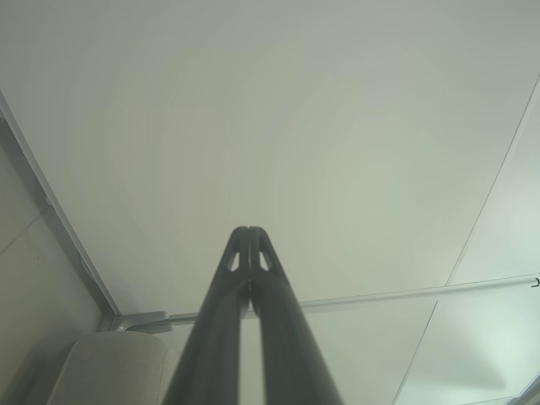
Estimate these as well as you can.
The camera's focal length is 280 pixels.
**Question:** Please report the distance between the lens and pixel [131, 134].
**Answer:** Approximately 57.9cm.

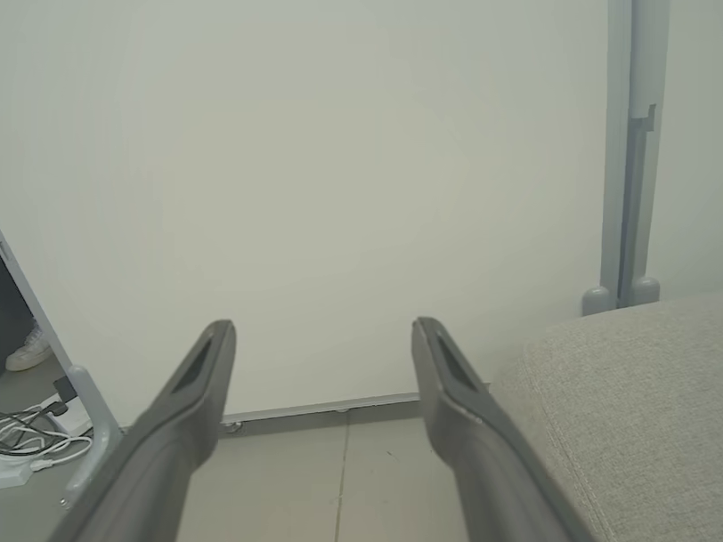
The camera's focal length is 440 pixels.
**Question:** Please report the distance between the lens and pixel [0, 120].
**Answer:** Approximately 59.4cm.

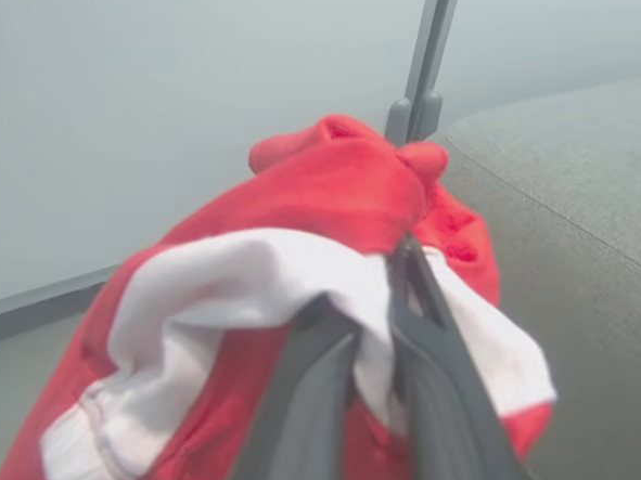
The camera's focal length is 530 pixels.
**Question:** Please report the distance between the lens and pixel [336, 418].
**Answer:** Approximately 6.9cm.

